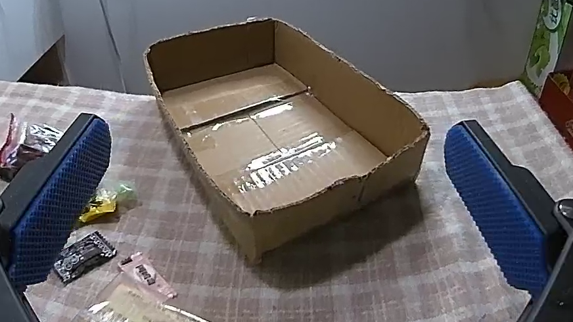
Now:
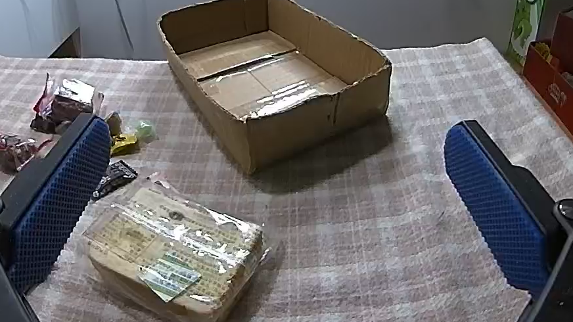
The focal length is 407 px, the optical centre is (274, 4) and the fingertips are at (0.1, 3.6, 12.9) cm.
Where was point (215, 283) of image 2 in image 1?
out of view
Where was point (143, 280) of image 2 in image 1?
out of view
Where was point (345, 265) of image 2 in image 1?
out of view
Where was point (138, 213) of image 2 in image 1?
out of view
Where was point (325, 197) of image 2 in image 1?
[345, 295]
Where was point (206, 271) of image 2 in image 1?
out of view
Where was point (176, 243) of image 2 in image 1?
out of view
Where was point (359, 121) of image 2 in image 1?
[385, 192]
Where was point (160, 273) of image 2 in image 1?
out of view
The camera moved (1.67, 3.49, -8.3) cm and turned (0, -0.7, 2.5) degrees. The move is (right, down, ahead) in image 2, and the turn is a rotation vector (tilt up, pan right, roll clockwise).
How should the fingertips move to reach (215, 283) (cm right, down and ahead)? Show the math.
Same point in image 1: out of view, so can't triangulate
Depth ≈ 19.7 cm
Right of the camera ≈ -3.5 cm
Down from the camera ≈ 16.5 cm
From the fingertips = (right, down, depth) − fingertips = (-3.5, 16.5, 19.7) − (0.1, 3.6, 12.9) = (-3.6, 12.9, 6.8) cm
Between the fingers? no
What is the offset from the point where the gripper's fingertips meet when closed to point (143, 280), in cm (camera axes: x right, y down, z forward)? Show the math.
Same point in image 1: out of view, so can't triangulate
Depth ≈ 19.4 cm
Right of the camera ≈ -7.9 cm
Down from the camera ≈ 16.7 cm
From the fingertips = (right, down, depth) − fingertips = (-7.9, 16.7, 19.4) − (0.1, 3.6, 12.9) = (-8.0, 13.1, 6.5) cm
Between the fingers? no
